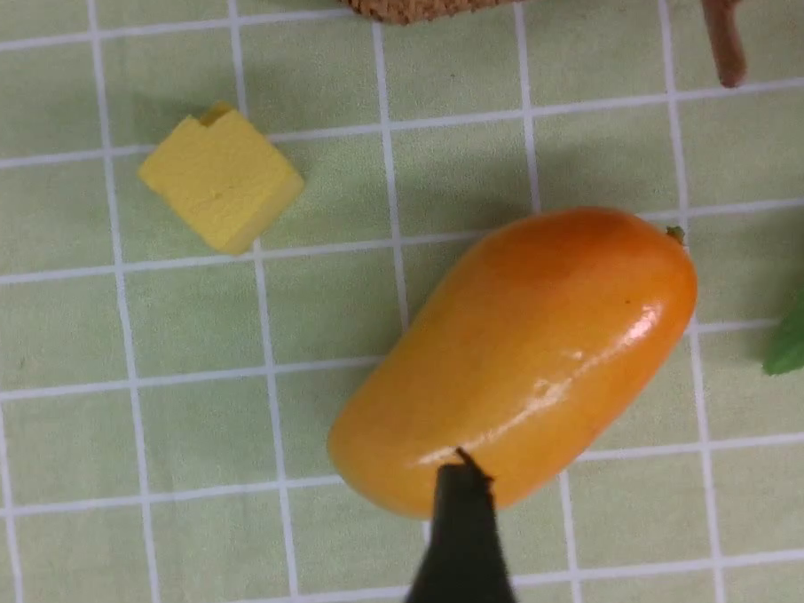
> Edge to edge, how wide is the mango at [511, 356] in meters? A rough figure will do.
0.06 m
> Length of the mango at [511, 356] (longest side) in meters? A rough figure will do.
0.11 m
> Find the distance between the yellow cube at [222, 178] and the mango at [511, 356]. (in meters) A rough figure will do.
0.10 m
